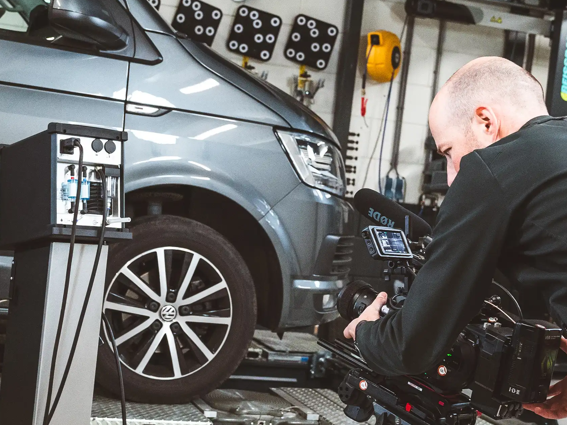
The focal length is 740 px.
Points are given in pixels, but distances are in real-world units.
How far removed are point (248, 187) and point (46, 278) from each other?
1.20 meters

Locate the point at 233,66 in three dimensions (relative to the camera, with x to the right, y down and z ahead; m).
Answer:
(-0.18, -0.54, 2.75)

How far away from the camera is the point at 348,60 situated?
20.9 feet

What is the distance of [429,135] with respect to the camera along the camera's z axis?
686 centimetres

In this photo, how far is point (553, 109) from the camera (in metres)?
6.33

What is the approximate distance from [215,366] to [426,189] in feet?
14.6

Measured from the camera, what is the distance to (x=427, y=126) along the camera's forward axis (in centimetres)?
679

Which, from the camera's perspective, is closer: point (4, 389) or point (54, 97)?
point (4, 389)

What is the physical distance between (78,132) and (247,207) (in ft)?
3.80

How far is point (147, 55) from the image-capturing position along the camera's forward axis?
256 centimetres

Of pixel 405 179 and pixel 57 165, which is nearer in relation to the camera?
pixel 57 165

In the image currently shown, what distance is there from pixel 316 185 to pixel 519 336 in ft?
4.92

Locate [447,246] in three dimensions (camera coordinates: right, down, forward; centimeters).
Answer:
(29, 6, 132)

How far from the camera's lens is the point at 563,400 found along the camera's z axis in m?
1.59

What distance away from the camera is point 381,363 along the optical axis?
4.92ft

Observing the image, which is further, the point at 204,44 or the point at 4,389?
the point at 204,44

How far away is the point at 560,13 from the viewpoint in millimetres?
6323

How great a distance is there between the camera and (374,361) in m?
1.51

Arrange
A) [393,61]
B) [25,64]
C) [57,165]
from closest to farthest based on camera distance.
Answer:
[57,165], [25,64], [393,61]

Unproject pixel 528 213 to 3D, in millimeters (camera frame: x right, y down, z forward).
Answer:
(425, 1, 1292)

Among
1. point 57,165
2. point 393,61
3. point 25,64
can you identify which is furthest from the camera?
point 393,61

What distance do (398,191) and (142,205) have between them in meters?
4.18

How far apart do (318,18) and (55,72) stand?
440 centimetres
